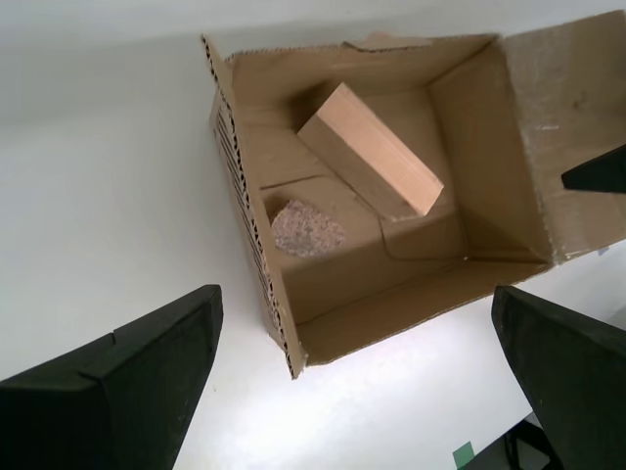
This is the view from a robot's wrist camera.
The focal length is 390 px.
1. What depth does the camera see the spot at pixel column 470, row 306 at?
433mm.
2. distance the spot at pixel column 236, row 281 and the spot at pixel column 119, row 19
233mm
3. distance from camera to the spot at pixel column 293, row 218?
About 322mm from the camera.
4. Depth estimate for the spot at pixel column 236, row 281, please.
Depth: 339mm.
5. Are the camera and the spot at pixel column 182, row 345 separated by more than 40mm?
Yep
